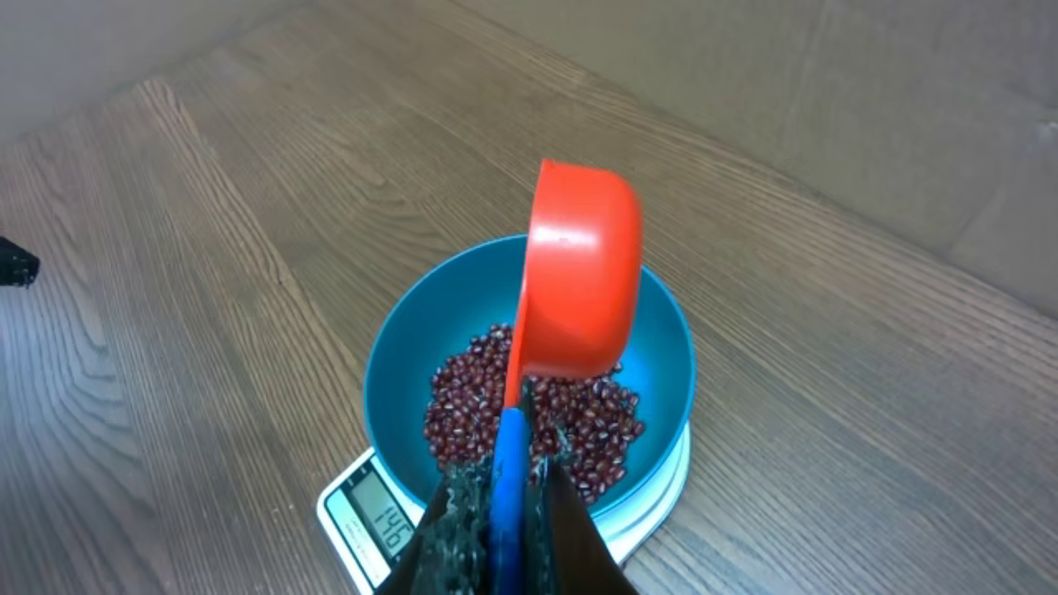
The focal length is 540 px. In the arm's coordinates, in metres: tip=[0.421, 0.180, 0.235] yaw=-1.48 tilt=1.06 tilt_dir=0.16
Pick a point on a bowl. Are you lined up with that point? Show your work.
Bowl: at (460, 298)
Spot straight below the gripper: (523, 492)
Offset right in the image ≈ -0.061 m
Offset up in the image ≈ 0.166 m
Image right, in the arm's axes = (cos(yaw), sin(yaw)) = (cos(-1.48), sin(-1.48)) = (0.091, -0.996)
Image up, in the arm's axes = (-sin(yaw), cos(yaw)) = (0.996, 0.091)
Move = offset right · image right + offset up · image up = -0.061 · (0.091, -0.996) + 0.166 · (0.996, 0.091) = (0.160, 0.076) m
Target = tip + move = (0.421, 0.180) + (0.160, 0.076) = (0.581, 0.256) m
Distance to move = √(0.160² + 0.076²) = 0.177 m
Lined up (within 0.02 m)? 0.177 ≥ 0.02, so no
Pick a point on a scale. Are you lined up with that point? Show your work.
Scale: at (369, 514)
Spot straight below the gripper: (523, 492)
Offset right in the image ≈ -0.124 m
Offset up in the image ≈ 0.057 m (measured in the arm's xy plane; from this camera angle, the point appears below the landing spot)
Image right, in the arm's axes = (cos(yaw), sin(yaw)) = (cos(-1.48), sin(-1.48)) = (0.091, -0.996)
Image up, in the arm's axes = (-sin(yaw), cos(yaw)) = (0.996, 0.091)
Move = offset right · image right + offset up · image up = -0.124 · (0.091, -0.996) + 0.057 · (0.996, 0.091) = (0.045, 0.129) m
Target = tip + move = (0.421, 0.180) + (0.045, 0.129) = (0.466, 0.309) m
Distance to move = √(0.045² + 0.129²) = 0.137 m
Lined up (within 0.02 m)? 0.137 ≥ 0.02, so no
